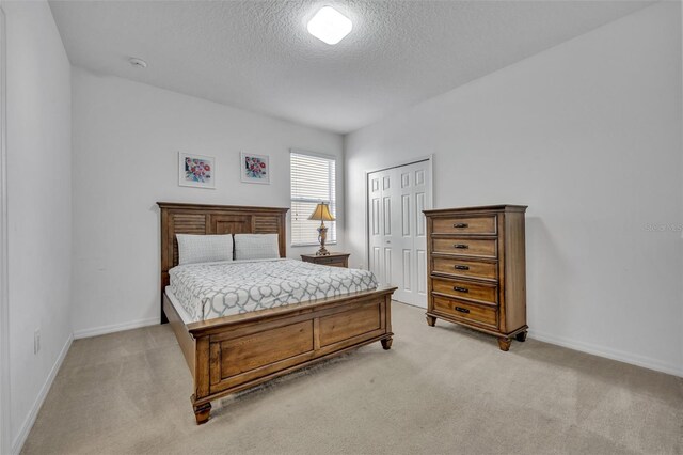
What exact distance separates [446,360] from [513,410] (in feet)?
2.24

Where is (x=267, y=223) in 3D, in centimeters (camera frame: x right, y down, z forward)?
(-104, -5, 422)

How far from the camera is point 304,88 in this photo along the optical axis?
3520 mm

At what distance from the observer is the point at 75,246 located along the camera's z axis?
9.89ft

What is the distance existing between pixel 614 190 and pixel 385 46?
227cm

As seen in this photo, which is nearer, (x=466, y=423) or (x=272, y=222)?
(x=466, y=423)

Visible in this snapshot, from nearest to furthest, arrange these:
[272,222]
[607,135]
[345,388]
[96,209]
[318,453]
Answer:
1. [318,453]
2. [345,388]
3. [607,135]
4. [96,209]
5. [272,222]

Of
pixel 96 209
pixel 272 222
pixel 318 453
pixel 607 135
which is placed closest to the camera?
pixel 318 453

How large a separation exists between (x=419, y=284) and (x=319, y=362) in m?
2.12

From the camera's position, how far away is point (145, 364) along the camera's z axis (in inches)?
93.8

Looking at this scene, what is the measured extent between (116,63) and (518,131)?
13.3ft

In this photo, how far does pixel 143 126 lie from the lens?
3.42 m

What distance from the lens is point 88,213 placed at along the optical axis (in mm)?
3084

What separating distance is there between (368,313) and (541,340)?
5.60 ft

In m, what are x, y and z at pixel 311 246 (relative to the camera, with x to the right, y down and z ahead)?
(-0.49, 0.30, 4.83)

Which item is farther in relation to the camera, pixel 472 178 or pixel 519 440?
pixel 472 178

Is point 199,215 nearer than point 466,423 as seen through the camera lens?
No

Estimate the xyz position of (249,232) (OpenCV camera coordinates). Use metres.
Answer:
(-1.24, 0.06, 4.06)

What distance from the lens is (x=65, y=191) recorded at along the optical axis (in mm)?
2742

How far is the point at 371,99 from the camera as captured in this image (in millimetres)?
3857

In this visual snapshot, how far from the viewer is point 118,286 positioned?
10.7 feet

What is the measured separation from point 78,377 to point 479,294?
3281 millimetres

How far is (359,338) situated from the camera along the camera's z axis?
247cm
